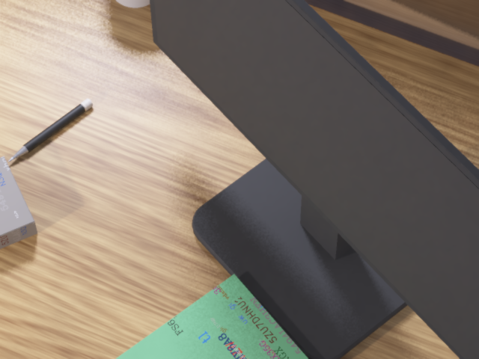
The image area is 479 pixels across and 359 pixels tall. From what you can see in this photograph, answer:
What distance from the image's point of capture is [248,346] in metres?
1.738

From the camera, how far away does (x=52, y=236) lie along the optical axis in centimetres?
181.7

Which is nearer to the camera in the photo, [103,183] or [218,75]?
[218,75]

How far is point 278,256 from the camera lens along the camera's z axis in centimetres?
179.3

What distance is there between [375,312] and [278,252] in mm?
118

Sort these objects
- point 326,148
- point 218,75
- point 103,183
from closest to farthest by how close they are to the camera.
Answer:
point 326,148, point 218,75, point 103,183

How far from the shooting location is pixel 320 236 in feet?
5.853

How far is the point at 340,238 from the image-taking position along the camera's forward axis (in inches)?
69.05

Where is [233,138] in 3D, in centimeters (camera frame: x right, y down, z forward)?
(-0.7, -4.4, 187.1)

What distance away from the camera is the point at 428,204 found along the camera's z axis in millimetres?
1485

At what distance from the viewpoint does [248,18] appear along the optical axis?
5.131ft

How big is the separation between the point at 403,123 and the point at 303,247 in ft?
1.291

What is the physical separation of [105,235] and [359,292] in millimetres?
270

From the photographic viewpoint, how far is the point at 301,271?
1784 mm

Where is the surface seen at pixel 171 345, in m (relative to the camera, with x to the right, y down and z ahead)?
(-0.067, 0.165, 1.740)

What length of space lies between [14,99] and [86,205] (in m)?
0.154

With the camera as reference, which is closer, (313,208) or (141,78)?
(313,208)
